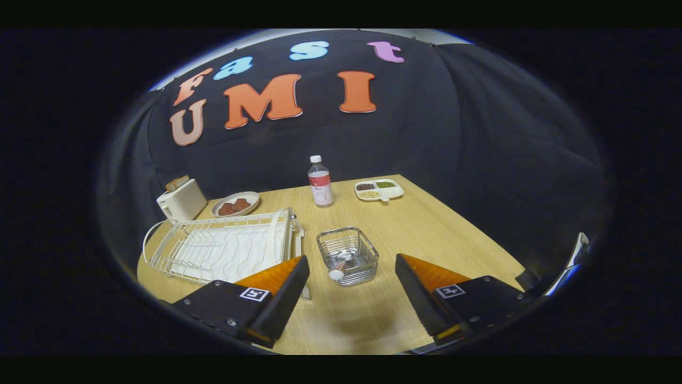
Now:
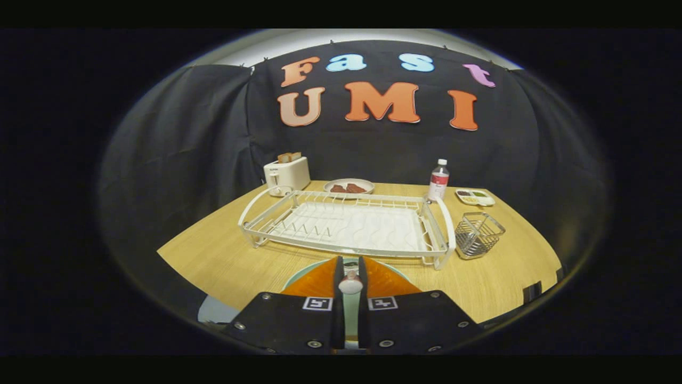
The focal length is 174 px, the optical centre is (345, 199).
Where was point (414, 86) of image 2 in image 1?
[296, 76]
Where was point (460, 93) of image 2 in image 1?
[353, 73]
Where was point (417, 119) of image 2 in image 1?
[300, 112]
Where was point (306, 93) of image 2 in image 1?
[190, 108]
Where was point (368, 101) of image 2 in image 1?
[245, 104]
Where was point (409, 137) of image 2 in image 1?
[296, 133]
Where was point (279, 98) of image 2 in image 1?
[171, 118]
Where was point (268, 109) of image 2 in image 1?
[165, 131]
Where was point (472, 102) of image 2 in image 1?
[368, 81]
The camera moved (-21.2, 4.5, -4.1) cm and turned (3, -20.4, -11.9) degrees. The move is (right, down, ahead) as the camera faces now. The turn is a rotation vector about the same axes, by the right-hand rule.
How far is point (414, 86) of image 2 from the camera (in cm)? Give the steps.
In image 1: (296, 76)
Lens distortion: too large to triangulate
Depth ≈ 61.9 cm
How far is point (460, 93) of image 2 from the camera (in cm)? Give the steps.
In image 1: (353, 73)
Lens distortion: too large to triangulate
Depth ≈ 55.4 cm
